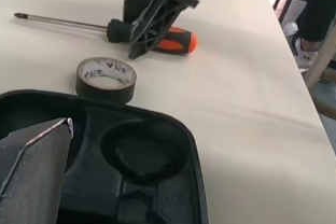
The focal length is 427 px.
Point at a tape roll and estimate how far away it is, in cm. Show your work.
Pixel: (106, 75)
Edge pixels: (75, 75), (134, 84)
Apparent size = √((134 − 75)² + (84 − 75)²) = 60 px
Real size ≈ 4.7 cm
Distance from the camera = focal length × real size / apparent size = 427 × 4.7 / 60 = 33.4 cm
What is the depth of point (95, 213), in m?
0.23
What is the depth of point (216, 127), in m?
0.35
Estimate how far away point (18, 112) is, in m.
0.28
